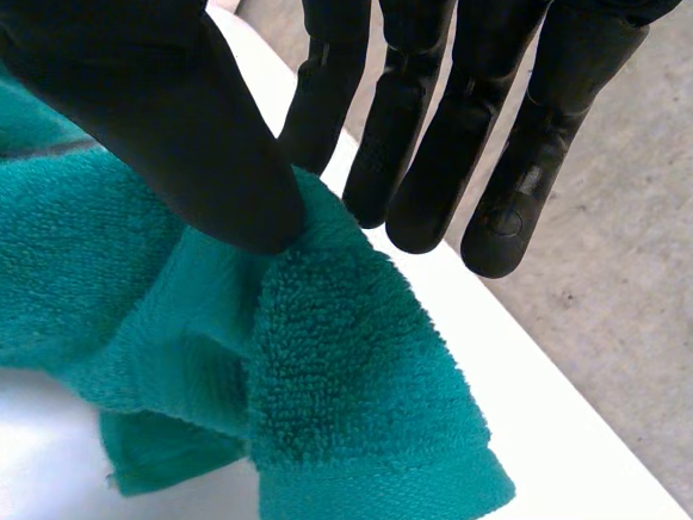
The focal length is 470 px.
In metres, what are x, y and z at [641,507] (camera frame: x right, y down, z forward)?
(0.338, 0.284, 0.532)

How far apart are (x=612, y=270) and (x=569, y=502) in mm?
281

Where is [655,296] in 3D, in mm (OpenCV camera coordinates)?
(373, 44, 562)

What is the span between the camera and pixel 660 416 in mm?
573

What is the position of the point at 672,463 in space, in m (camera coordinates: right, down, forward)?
(0.400, 0.250, 0.570)

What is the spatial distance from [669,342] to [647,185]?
0.626 feet

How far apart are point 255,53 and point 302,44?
0.286ft

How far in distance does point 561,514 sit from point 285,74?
2.452ft

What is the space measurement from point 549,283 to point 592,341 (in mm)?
92

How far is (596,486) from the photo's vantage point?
518 mm

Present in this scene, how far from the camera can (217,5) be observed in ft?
2.807

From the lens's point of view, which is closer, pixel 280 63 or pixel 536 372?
pixel 536 372

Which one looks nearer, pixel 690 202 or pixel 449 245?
pixel 690 202

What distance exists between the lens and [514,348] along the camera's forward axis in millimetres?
608

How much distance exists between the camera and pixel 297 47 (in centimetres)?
83.5

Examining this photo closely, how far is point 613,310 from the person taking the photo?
59.0 cm

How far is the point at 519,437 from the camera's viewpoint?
50.6 cm

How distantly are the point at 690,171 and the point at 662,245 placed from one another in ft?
0.288

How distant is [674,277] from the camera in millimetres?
549

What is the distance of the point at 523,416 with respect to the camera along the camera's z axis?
1.736ft

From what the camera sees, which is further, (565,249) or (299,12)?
(299,12)
